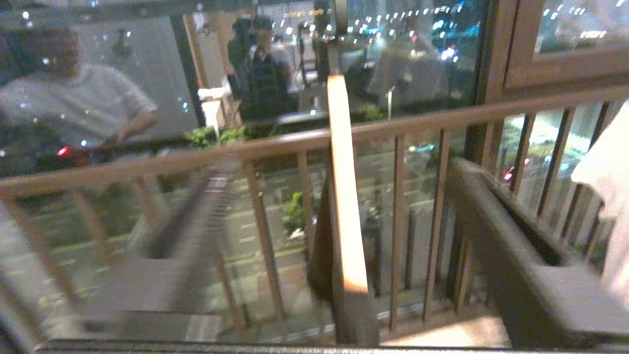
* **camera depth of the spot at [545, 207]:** 102.4cm
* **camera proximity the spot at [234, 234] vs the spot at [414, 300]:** the spot at [234, 234]
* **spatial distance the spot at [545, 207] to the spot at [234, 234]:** 97.3cm
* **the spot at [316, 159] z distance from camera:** 77.7cm
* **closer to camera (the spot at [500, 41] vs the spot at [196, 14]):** the spot at [196, 14]
